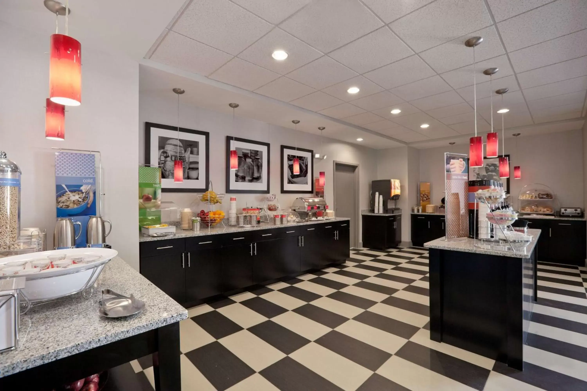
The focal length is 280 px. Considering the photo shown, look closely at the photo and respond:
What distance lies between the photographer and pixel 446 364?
220cm

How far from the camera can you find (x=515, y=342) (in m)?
2.14

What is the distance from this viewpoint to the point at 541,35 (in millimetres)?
2457

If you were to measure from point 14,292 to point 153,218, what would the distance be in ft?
8.87

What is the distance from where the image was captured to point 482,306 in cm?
236

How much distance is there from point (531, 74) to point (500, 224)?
2.08 meters

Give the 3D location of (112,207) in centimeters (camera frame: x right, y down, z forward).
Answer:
(-175, 12, 268)

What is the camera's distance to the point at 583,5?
2.07 meters

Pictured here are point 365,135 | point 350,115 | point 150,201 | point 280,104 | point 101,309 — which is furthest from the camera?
point 365,135

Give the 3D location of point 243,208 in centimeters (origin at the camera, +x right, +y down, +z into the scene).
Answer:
(-82, 22, 453)

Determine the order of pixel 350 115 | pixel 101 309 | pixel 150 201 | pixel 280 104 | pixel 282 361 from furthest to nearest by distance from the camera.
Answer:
1. pixel 350 115
2. pixel 280 104
3. pixel 150 201
4. pixel 282 361
5. pixel 101 309

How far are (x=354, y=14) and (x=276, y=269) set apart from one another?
334cm

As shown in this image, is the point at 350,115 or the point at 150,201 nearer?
the point at 150,201

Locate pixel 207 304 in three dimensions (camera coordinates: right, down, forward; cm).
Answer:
(-107, 136, 344)

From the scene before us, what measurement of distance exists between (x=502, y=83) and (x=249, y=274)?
4.13 m

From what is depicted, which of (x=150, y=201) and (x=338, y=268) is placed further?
(x=338, y=268)

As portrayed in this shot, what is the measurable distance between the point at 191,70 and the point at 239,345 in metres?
2.91

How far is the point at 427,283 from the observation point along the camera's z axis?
418 centimetres

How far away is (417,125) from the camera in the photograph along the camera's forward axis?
5555 millimetres

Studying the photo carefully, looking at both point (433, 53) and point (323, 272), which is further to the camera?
point (323, 272)

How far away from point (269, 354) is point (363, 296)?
1.75 metres

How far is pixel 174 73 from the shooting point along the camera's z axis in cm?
302

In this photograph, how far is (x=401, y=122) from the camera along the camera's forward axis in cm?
536
